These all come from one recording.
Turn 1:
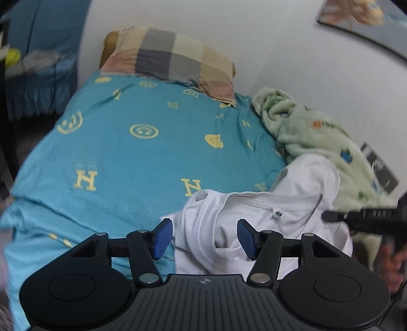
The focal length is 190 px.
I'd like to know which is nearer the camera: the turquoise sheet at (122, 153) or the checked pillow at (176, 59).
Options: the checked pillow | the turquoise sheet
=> the turquoise sheet
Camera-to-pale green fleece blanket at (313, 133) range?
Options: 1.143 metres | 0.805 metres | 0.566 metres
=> 0.566 metres
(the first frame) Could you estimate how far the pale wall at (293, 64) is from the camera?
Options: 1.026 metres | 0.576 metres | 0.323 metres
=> 1.026 metres
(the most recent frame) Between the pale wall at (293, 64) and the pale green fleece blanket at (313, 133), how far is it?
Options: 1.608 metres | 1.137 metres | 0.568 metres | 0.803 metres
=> 0.803 metres
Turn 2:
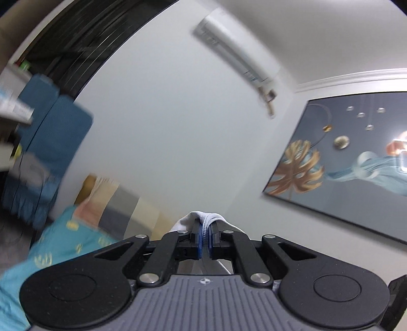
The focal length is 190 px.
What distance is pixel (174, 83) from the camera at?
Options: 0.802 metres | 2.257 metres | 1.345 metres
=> 1.345 metres
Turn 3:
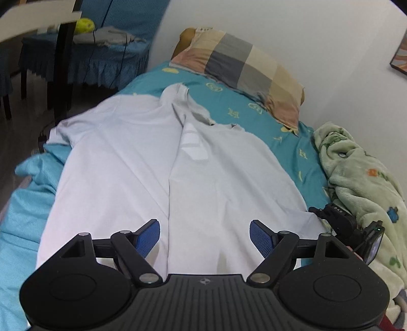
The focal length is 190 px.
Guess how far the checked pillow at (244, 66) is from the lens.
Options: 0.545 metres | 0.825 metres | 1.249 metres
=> 0.825 metres
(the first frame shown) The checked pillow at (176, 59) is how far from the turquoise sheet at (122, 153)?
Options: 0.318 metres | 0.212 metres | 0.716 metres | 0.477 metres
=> 0.716 metres
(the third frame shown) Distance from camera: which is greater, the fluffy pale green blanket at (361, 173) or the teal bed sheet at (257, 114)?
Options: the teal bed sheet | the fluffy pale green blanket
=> the teal bed sheet
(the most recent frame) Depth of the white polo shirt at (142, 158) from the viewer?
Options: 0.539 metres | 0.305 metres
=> 0.305 metres
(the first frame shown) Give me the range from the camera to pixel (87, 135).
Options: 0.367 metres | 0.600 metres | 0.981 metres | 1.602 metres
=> 0.367 metres
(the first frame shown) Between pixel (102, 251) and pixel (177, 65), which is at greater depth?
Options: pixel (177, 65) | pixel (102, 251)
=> pixel (177, 65)
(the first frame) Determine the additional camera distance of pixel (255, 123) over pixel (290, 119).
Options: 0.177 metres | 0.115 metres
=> 0.177 metres
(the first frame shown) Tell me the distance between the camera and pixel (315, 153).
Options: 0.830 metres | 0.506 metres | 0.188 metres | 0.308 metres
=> 0.506 metres
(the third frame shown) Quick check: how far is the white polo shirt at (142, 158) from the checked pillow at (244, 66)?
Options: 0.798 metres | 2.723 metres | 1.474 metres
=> 0.798 metres
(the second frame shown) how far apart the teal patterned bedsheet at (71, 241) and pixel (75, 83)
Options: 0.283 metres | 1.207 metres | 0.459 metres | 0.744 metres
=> 1.207 metres
